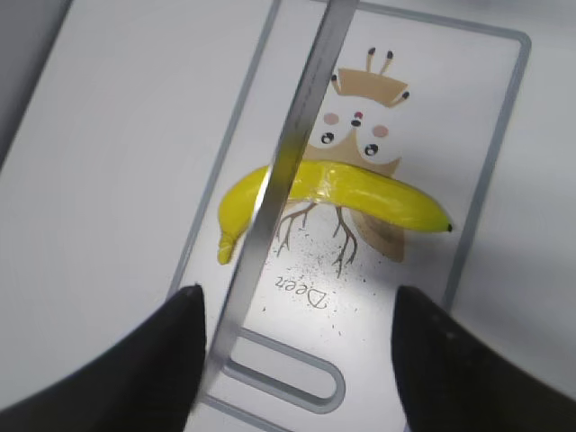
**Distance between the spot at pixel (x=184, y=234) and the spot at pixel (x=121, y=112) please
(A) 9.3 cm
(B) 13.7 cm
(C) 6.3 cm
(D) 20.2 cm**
(B)

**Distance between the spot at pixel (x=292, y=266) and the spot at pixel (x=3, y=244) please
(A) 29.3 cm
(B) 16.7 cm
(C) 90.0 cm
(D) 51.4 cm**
(A)

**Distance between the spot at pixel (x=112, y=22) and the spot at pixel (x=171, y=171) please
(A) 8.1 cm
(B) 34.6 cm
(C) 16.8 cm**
(C)

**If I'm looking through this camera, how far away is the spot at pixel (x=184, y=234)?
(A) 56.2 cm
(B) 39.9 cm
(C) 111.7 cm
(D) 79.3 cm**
(B)

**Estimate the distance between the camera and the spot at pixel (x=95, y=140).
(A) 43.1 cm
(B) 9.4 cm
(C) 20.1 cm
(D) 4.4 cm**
(A)

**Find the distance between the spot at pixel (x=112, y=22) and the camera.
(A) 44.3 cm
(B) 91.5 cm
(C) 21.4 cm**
(A)

